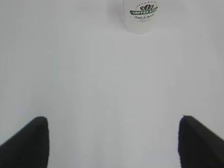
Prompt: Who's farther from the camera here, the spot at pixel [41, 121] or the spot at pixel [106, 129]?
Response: the spot at pixel [106, 129]

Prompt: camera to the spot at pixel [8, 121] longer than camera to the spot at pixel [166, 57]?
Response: no

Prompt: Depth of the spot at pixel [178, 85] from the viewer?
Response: 44.3 cm

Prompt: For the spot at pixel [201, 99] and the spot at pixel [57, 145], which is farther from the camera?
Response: the spot at pixel [201, 99]

